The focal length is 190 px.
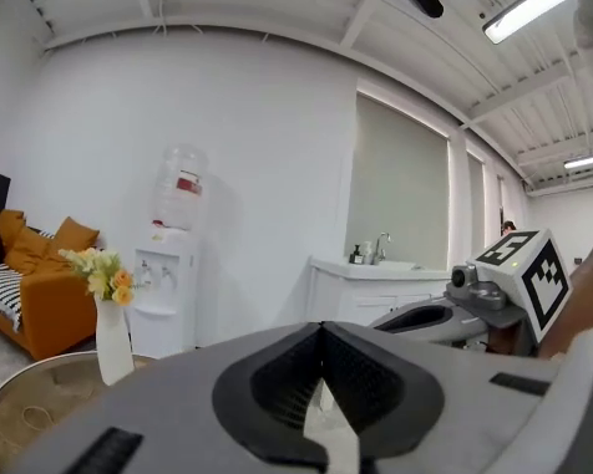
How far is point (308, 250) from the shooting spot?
1360 millimetres

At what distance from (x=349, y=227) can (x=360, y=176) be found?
486mm

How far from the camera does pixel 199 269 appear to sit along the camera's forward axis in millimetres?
1221

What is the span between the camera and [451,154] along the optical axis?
1.871 meters

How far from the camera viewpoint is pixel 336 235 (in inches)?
55.30

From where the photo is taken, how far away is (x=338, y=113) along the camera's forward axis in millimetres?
1436

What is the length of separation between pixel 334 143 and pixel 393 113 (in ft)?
3.379

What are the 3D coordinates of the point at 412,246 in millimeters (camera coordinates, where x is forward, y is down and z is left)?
(1663, 112, -1154)

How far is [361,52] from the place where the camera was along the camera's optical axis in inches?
52.15

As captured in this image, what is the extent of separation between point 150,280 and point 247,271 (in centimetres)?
59.5

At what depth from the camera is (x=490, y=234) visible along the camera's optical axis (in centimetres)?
196.8

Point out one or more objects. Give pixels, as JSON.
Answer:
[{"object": "round table", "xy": [36, 407]}, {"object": "flower vase", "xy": [112, 340]}]

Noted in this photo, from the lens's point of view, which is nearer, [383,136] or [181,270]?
[181,270]

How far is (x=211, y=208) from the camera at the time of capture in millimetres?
1242

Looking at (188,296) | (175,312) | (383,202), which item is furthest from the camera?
(383,202)

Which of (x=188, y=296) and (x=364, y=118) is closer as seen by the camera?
(x=188, y=296)

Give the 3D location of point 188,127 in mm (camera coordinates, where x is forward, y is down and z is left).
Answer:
(1214, -809, 835)

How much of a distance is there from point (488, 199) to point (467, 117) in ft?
4.387
